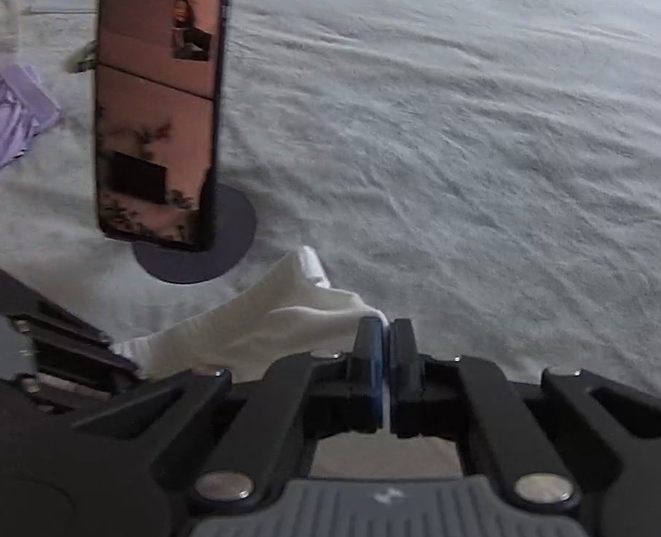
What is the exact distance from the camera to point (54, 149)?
1.352 feet

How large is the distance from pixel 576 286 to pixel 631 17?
1.789ft

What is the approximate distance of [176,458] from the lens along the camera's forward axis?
7.3cm

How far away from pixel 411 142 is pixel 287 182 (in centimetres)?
10.6

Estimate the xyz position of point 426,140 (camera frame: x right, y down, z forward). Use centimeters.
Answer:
(7.6, -10.1, 41.9)

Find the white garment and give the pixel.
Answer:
(270,306)

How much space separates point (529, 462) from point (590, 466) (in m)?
0.01

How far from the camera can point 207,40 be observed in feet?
0.81

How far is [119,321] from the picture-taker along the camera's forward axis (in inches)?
12.18

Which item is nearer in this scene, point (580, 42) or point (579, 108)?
point (579, 108)

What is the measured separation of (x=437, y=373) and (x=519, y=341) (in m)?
0.20

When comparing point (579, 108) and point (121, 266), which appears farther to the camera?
point (579, 108)

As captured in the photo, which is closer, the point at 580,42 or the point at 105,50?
the point at 105,50

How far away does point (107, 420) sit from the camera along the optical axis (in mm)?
79

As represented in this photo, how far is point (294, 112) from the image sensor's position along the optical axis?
1.451ft

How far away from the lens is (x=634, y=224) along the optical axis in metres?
0.35

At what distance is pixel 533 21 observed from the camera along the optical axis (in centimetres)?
59.0

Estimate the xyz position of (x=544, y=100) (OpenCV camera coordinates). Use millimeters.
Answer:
(199, -154, 462)
